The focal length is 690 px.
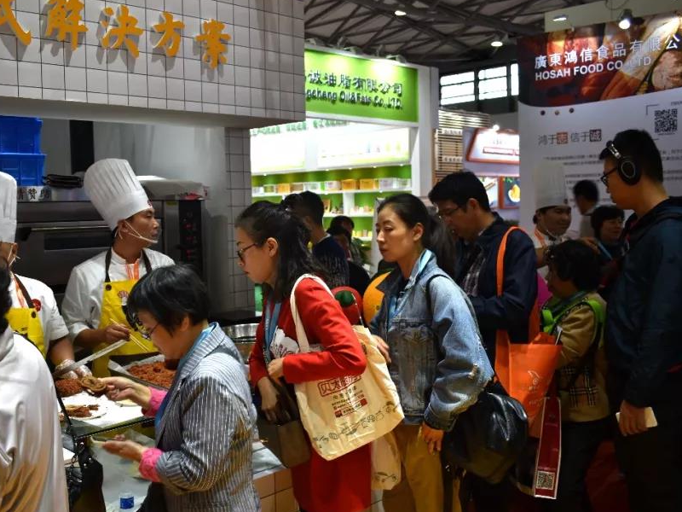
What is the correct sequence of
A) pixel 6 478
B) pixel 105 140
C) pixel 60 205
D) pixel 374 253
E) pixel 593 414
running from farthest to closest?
1. pixel 374 253
2. pixel 105 140
3. pixel 60 205
4. pixel 593 414
5. pixel 6 478

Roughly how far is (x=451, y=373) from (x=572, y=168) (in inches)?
164

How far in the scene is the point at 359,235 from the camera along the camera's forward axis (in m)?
12.2

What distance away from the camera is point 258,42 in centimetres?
458

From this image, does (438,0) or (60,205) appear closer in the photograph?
(60,205)

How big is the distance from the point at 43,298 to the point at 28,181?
160 cm

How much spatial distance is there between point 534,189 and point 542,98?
0.84m

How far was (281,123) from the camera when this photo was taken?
16.1 feet

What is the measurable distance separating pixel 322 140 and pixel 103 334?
9008mm

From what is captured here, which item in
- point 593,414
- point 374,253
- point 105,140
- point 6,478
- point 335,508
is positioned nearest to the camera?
point 6,478

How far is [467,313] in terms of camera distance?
2.64 metres

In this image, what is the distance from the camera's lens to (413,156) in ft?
34.3

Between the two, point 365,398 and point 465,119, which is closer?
point 365,398

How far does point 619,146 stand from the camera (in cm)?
307

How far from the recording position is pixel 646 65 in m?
5.87

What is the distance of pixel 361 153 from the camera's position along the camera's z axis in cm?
1114

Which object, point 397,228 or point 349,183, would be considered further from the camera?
point 349,183

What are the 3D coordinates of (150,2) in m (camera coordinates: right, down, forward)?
(-1.10, -1.46, 3.95)

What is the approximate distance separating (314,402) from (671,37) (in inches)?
191

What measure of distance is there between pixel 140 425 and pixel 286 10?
3.30 m

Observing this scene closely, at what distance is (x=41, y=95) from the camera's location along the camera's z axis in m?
3.52

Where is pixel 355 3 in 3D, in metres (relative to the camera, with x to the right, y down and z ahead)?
(0.23, -4.28, 11.85)

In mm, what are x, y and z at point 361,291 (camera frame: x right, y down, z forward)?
(143, 247, 4810)
